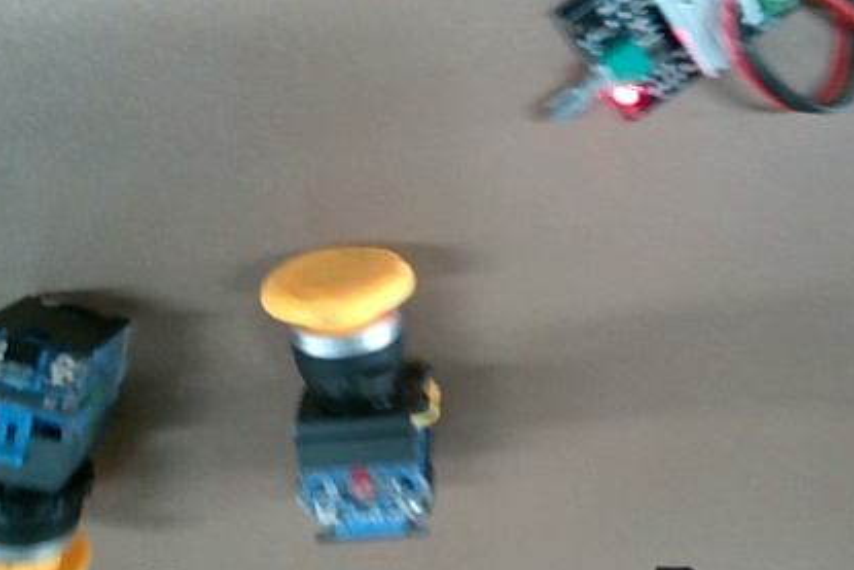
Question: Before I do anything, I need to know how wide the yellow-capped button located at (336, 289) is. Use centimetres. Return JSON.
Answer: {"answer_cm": 3.8}

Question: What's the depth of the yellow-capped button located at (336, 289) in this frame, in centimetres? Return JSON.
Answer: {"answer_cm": 20.2}

